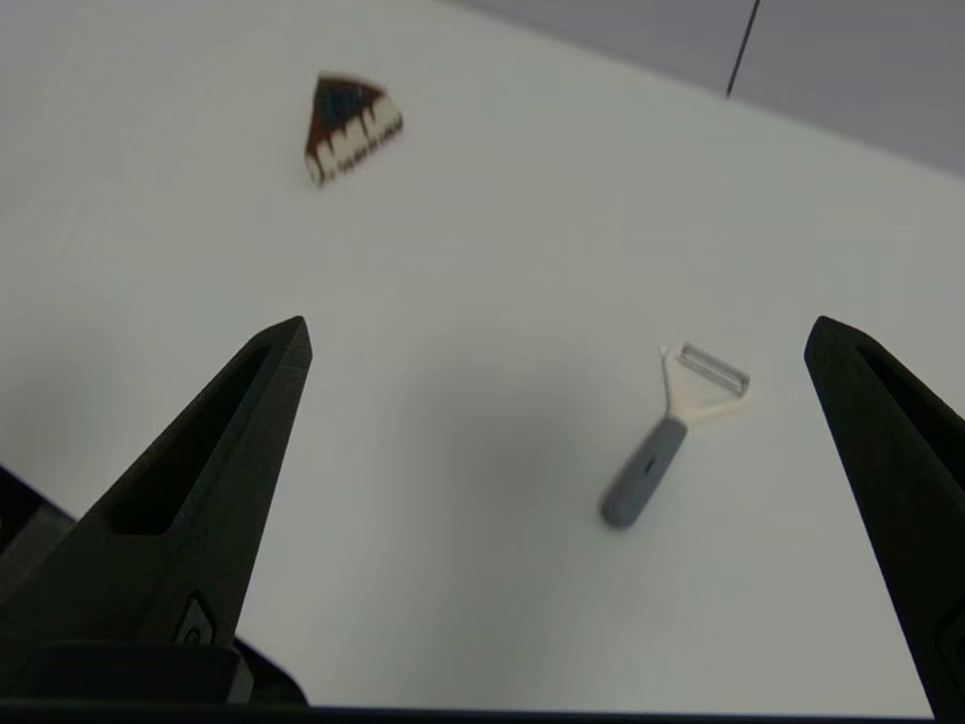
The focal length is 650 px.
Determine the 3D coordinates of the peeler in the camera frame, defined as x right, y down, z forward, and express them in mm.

(93, 80, 432)

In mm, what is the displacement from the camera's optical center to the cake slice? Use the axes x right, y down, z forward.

(-120, -214, 563)

